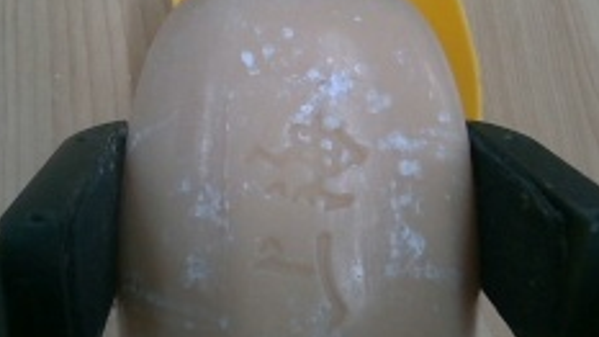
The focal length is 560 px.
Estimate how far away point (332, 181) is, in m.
0.070
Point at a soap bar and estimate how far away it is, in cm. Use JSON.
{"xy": [296, 297], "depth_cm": 6.7}
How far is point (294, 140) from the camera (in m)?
0.071
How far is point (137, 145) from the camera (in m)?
0.078
